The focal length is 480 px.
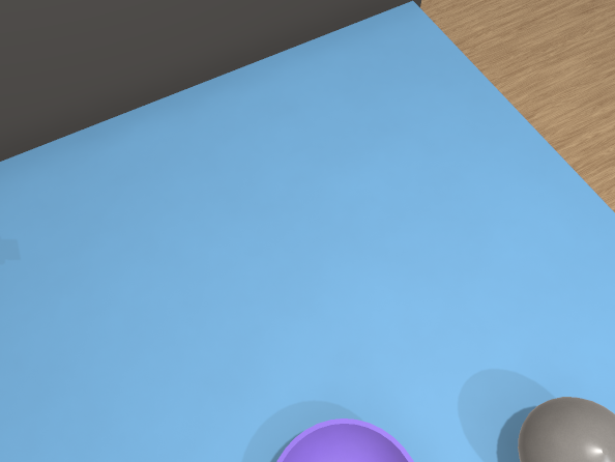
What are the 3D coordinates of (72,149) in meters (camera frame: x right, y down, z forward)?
(-0.214, -0.074, 0.442)

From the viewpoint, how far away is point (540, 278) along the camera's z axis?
1.193 feet

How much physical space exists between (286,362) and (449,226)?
0.558 ft

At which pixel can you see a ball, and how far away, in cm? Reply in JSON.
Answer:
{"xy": [580, 457], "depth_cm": 25.0}

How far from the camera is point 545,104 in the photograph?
142.5 cm

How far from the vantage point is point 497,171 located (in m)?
0.411

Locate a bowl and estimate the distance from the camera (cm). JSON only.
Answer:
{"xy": [356, 460], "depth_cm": 30.7}

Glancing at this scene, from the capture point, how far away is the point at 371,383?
33.3 centimetres

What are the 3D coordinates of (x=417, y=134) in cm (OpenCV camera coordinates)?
(10.0, -8.8, 43.3)

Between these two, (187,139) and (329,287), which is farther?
(187,139)

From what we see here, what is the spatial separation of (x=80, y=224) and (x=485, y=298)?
1.091 ft

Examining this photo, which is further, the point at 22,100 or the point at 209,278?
the point at 22,100

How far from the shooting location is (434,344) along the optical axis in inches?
13.53

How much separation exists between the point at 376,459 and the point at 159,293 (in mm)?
198

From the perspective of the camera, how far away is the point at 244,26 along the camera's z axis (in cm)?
44.5

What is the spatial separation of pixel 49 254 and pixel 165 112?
165mm

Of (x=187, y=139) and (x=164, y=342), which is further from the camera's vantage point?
(x=187, y=139)

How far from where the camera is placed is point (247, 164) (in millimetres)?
426

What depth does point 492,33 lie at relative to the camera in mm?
1574
